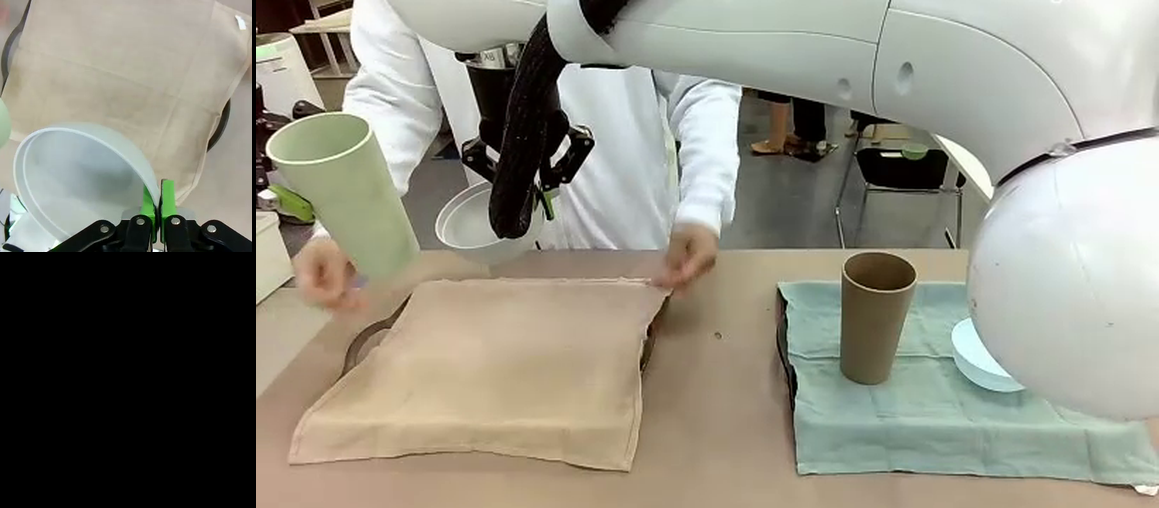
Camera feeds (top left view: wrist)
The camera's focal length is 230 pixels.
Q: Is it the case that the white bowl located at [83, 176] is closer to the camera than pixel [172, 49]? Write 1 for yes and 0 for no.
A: 1
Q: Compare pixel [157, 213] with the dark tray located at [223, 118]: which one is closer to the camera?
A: Pixel [157, 213]
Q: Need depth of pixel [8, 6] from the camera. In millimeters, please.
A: About 396 mm
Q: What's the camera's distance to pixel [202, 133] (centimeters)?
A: About 38.9 cm
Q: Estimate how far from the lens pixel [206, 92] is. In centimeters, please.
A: About 37.4 cm
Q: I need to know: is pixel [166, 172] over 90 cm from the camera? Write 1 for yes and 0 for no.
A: 0
